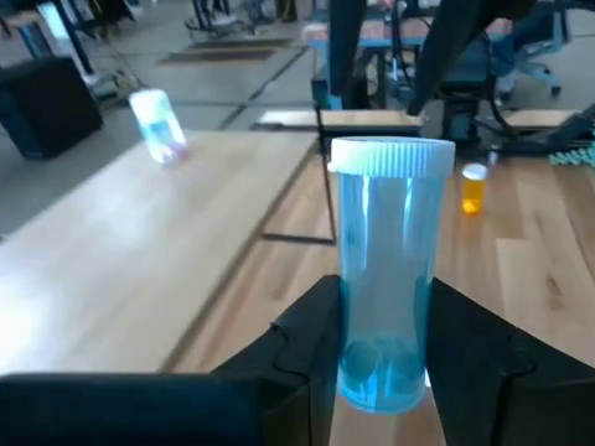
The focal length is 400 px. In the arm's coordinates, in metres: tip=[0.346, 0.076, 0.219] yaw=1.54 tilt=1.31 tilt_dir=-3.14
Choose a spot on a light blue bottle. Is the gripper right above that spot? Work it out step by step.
Light blue bottle: at (392, 169)
Where the gripper would land: (386, 296)
Error right in the picture ≈ 0.003 m
Error up in the picture ≈ -0.003 m
Picture right, in the arm's axes = (cos(yaw), sin(yaw)) = (cos(1.54), sin(1.54)) = (0.031, 1.000)
Picture up, in the arm's axes = (-sin(yaw), cos(yaw)) = (-1.000, 0.031)
Move = error right × picture right + error up × picture up = 0.003 × (0.031, 1.000) + (-0.003) × (-1.000, 0.031) = (0.003, 0.003) m
Goal = tip + move = (0.346, 0.076) + (0.003, 0.003) = (0.349, 0.079) m
Distance to move = √(0.003² + 0.003²) = 0.004 m
Lined up (within 0.02 m)? 0.004 < 0.02, so yes
